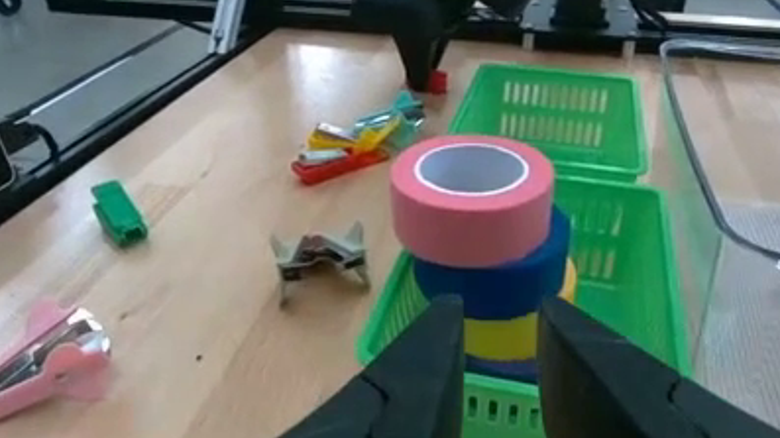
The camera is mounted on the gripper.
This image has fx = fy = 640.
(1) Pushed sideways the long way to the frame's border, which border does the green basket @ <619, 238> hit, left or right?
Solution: left
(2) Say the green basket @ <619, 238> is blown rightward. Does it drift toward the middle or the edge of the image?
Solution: the edge
